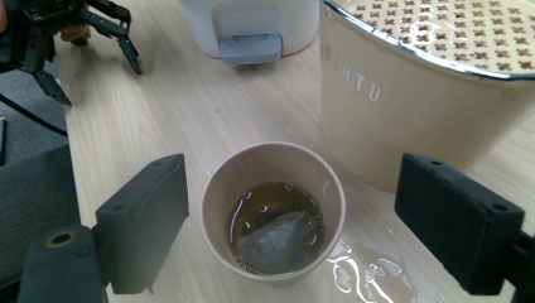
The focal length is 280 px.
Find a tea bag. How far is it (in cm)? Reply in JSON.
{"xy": [278, 249], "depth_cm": 15.7}
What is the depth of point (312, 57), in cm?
32.7
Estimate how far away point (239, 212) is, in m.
0.177
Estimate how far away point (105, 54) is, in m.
0.368
